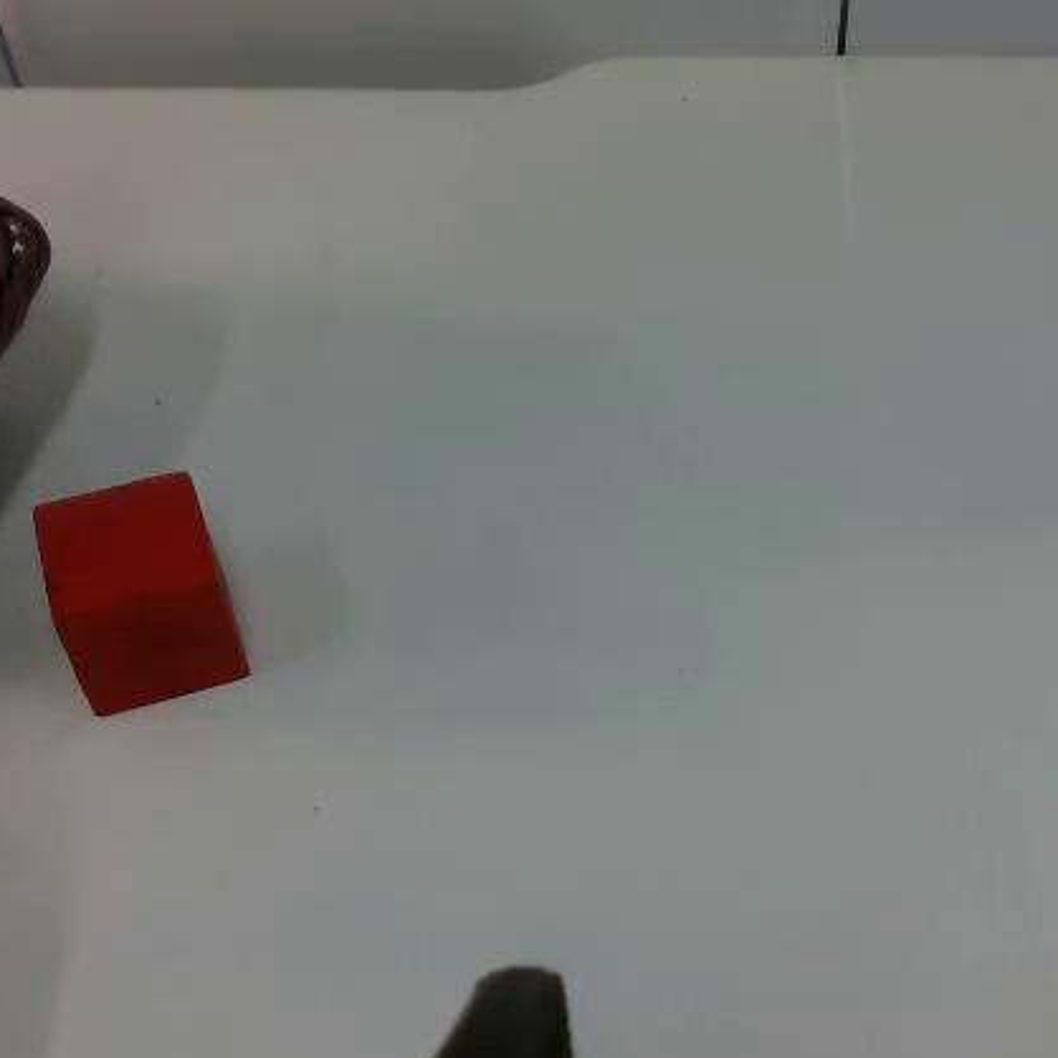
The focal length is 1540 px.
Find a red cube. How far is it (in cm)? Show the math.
Location: (140, 591)
Edges: (107, 488), (167, 700)
Size in pixels = √((167 - 107)² + (700 - 488)²) = 220 px
True size ≈ 6.8 cm
Depth = focal length × true size / size in pixels = 1540 × 6.8 / 220 = 47.6 cm
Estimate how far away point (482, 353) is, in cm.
59.8
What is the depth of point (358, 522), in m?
0.540
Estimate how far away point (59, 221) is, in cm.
65.5
